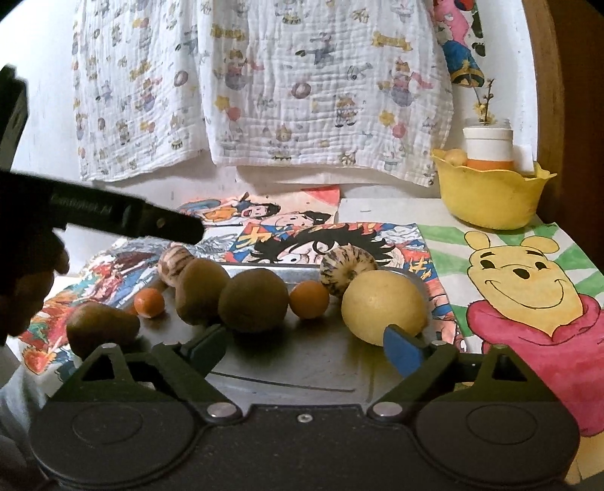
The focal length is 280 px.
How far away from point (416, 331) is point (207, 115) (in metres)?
0.502

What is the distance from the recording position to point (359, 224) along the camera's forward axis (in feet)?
1.353

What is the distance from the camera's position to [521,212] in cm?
30.9

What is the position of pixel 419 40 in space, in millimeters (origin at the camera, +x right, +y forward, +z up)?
(194, 342, 373)

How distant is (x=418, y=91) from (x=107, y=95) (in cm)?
73.9

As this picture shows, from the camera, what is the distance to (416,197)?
518 millimetres

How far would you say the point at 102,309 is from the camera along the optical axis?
195mm

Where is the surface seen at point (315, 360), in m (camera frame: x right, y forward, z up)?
(0.007, 0.199, -0.073)

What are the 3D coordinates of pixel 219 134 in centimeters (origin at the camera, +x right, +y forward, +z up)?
(-16.0, 46.8, 23.2)

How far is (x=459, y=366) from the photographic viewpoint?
79mm

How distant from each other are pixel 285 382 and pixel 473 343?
0.143 meters

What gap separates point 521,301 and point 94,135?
0.968 m

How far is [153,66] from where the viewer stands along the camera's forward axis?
0.473 meters

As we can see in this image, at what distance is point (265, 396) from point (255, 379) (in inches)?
0.70

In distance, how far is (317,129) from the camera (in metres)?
0.481

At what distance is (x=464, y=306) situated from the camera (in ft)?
0.729

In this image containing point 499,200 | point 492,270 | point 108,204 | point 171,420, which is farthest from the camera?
point 499,200

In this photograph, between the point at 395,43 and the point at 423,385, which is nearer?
the point at 423,385

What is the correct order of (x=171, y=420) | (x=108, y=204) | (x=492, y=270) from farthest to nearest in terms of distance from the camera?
(x=492, y=270)
(x=108, y=204)
(x=171, y=420)

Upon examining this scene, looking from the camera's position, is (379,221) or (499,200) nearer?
(499,200)

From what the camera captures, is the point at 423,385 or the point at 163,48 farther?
the point at 163,48

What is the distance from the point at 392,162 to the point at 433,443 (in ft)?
1.621

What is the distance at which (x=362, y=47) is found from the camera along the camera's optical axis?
385 millimetres
